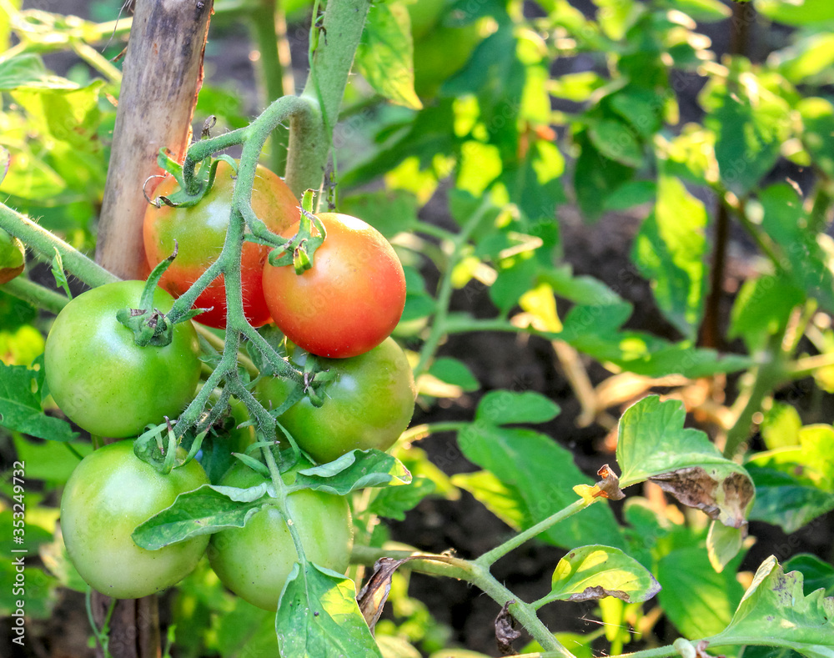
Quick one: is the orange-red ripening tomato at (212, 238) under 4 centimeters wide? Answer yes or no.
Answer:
No
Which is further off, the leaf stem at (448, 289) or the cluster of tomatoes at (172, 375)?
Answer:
The leaf stem
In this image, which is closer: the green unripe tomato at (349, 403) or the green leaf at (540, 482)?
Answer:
The green unripe tomato
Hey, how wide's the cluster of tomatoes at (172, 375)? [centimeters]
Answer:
12.7 centimeters
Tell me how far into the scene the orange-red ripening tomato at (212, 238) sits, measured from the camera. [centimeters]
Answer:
36.7 centimeters
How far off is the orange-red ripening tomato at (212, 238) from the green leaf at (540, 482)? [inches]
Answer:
8.5 inches
